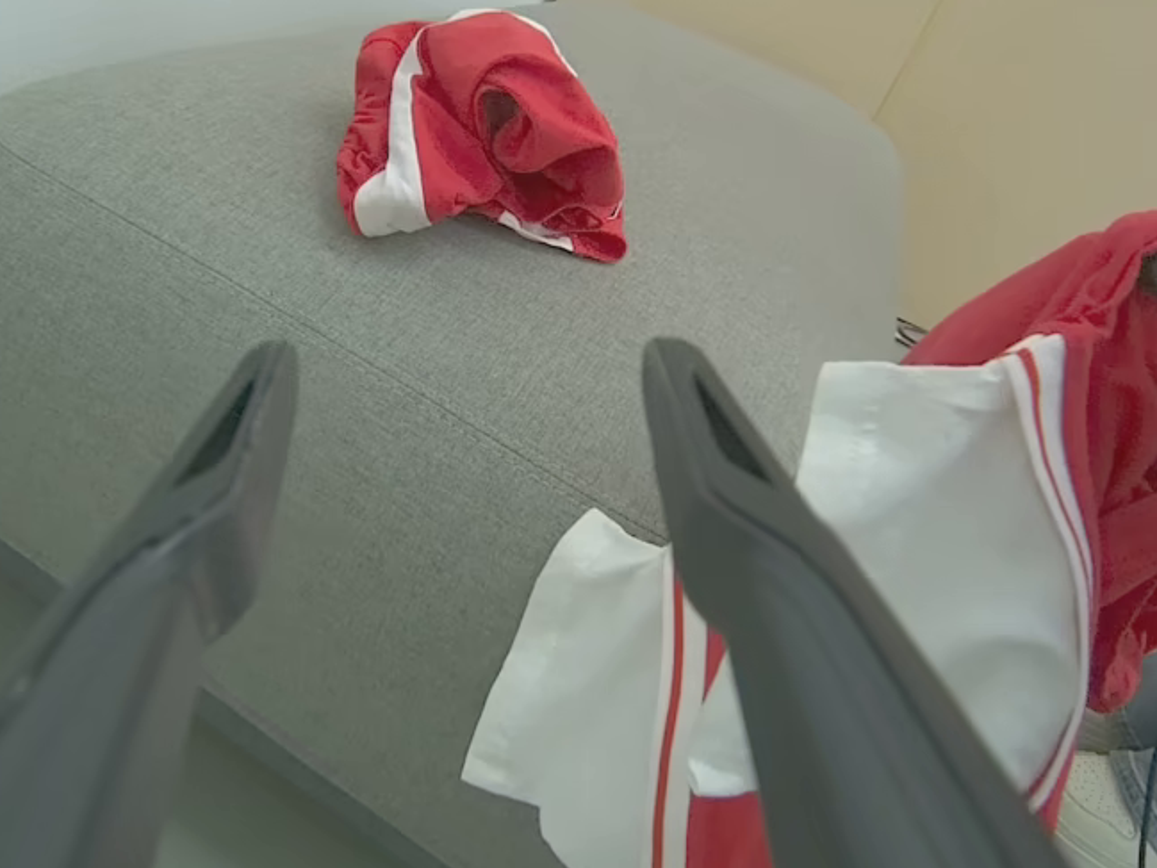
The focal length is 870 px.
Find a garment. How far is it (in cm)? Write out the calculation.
Location: (478, 131)
Edge pixels: (480, 214), (502, 12)
Apparent size = sqrt((502 - 480)^2 + (214 - 12)^2) = 203 px
Physical size ≈ 11.2 cm
Distance from the camera = focal length * physical size / apparent size = 870 * 11.2 / 203 = 48.0 cm
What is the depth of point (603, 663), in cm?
36.0
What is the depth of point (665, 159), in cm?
66.1
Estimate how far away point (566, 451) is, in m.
0.410
